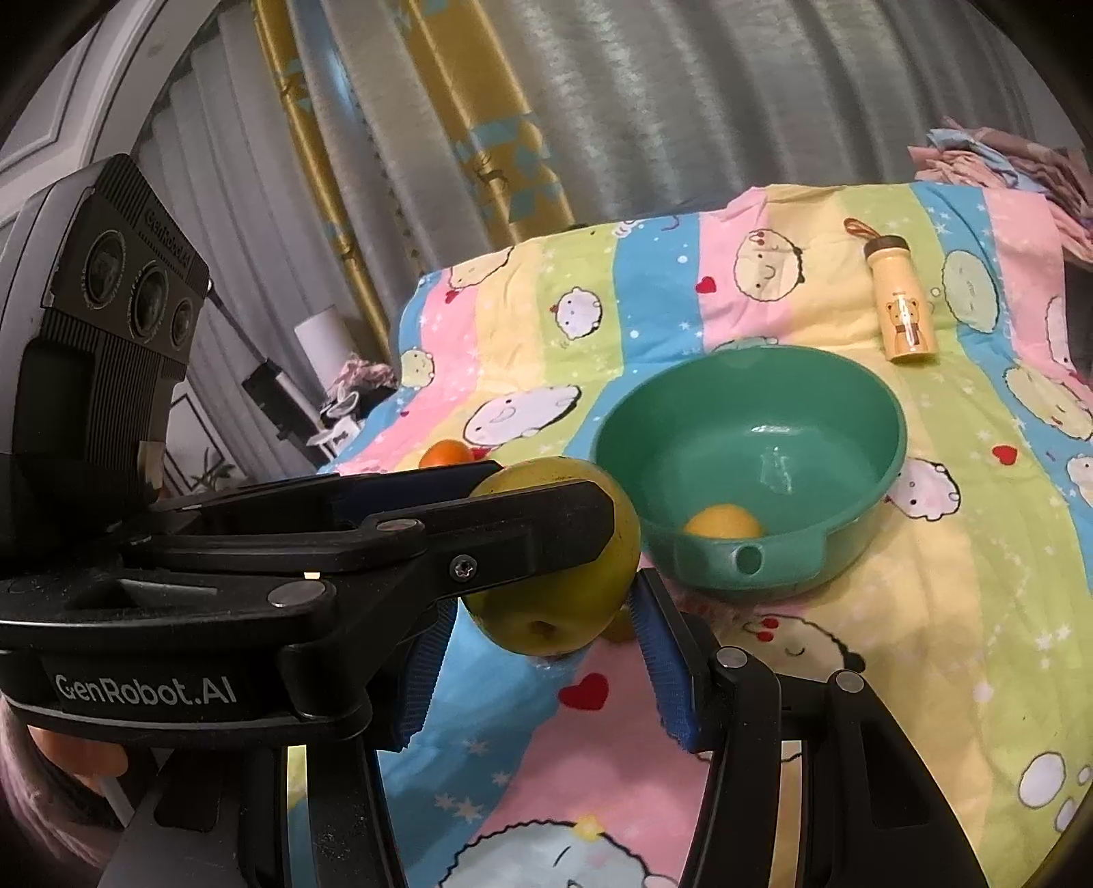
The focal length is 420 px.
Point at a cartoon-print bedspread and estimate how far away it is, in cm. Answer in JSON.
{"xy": [537, 775], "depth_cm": 17.3}
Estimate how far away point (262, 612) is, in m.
0.035
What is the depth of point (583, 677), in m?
0.220
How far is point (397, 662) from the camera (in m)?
0.074
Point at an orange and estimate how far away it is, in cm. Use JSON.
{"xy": [449, 451], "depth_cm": 44.2}
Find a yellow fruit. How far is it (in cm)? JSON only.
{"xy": [723, 522], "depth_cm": 21.3}
